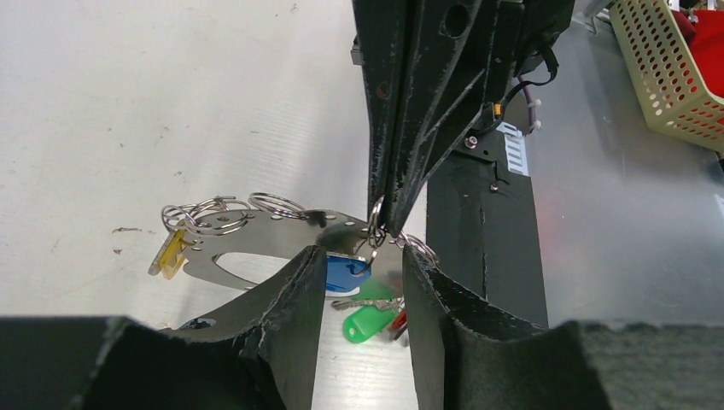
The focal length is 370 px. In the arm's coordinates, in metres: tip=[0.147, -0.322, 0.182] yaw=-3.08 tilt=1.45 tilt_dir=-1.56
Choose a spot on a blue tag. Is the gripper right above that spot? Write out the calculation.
Blue tag: at (345, 266)
Spot straight below the gripper: (356, 263)
Gap right in the picture ~ -0.003 m
Gap up in the picture ~ -0.001 m
Picture right, in the arm's axes = (cos(yaw), sin(yaw)) = (cos(-3.08), sin(-3.08)) = (-0.998, -0.062)
Picture up, in the arm's axes = (-sin(yaw), cos(yaw)) = (0.062, -0.998)
Move = gap right * picture right + gap up * picture up = -0.003 * (-0.998, -0.062) + (-0.001) * (0.062, -0.998) = (0.003, 0.001) m
New position = tip + move = (0.147, -0.322) + (0.003, 0.001) = (0.150, -0.321) m
Distance to move = sqrt(0.003**2 + 0.001**2) = 0.003 m
Lined up (within 0.02 m)? 0.003 < 0.02, so yes
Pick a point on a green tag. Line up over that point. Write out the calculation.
Green tag: at (370, 319)
Spot straight below the gripper: (356, 263)
Gap right in the picture ~ 0.054 m
Gap up in the picture ~ 0.015 m, ignoring height (the point only appears below the landing spot because of the viewpoint)
Picture right, in the arm's axes = (cos(yaw), sin(yaw)) = (cos(-3.08), sin(-3.08)) = (-0.998, -0.062)
Picture up, in the arm's axes = (-sin(yaw), cos(yaw)) = (0.062, -0.998)
Move = gap right * picture right + gap up * picture up = 0.054 * (-0.998, -0.062) + 0.015 * (0.062, -0.998) = (-0.053, -0.018) m
New position = tip + move = (0.147, -0.322) + (-0.053, -0.018) = (0.094, -0.340) m
Distance to move = sqrt((-0.053)**2 + (-0.018)**2) = 0.056 m
Lined up to begin with (within 0.02 m)? 0.056 >= 0.02, so no
